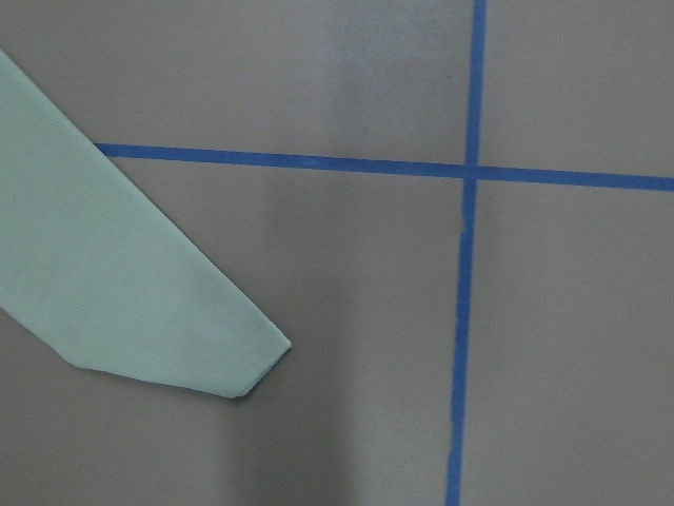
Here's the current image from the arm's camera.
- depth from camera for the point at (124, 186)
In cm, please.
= 37.8
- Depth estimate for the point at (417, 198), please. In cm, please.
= 36.4
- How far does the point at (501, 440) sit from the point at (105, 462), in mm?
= 294
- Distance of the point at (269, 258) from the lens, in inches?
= 14.5
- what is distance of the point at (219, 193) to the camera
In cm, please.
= 37.4
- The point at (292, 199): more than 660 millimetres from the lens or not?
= Nope.
